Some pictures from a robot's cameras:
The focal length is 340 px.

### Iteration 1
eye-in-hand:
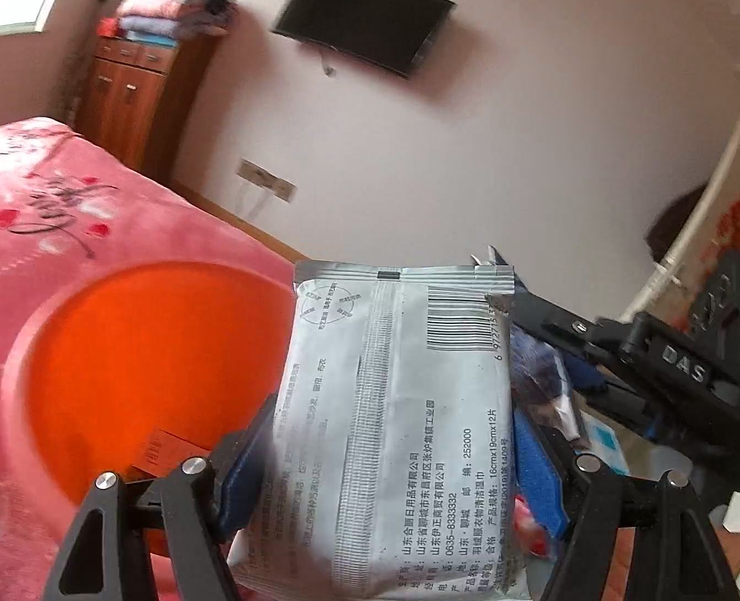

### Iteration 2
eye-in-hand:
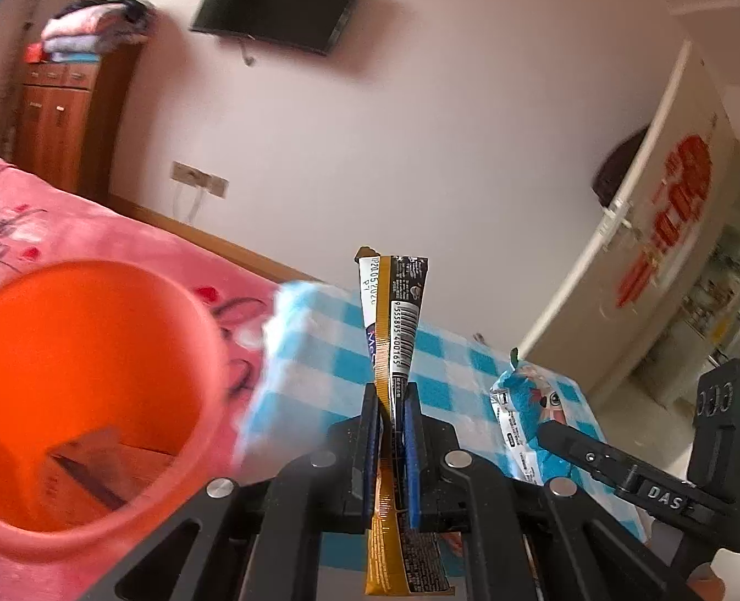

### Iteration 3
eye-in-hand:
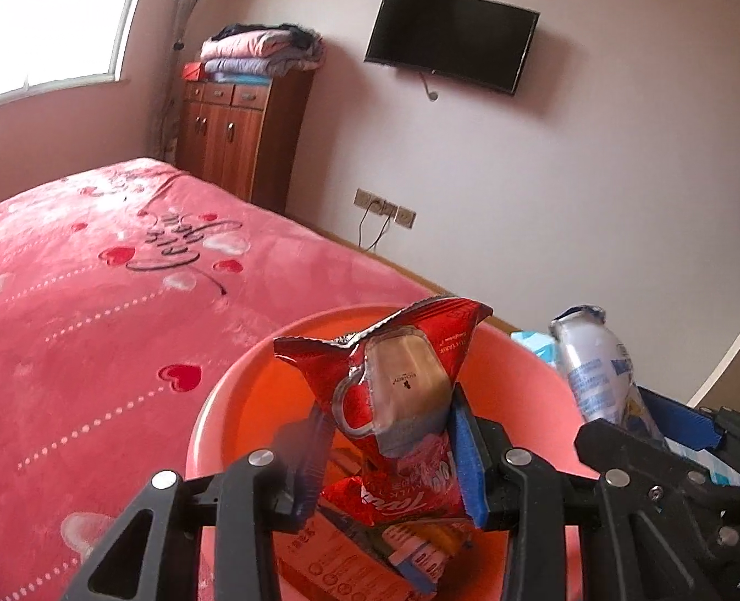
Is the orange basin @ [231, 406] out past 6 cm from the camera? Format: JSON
{"answer": true}
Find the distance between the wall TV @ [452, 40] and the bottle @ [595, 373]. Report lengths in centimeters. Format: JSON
{"answer_cm": 152.0}
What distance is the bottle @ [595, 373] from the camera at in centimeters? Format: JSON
{"answer_cm": 10.4}
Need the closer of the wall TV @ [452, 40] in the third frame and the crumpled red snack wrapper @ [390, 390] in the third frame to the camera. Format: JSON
{"answer": "crumpled red snack wrapper"}
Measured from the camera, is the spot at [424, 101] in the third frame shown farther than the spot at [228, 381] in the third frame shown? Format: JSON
{"answer": true}
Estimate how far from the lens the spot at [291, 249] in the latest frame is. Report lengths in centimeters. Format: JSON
{"answer_cm": 72.1}
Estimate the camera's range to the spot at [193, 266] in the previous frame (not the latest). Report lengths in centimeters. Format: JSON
{"answer_cm": 61.2}
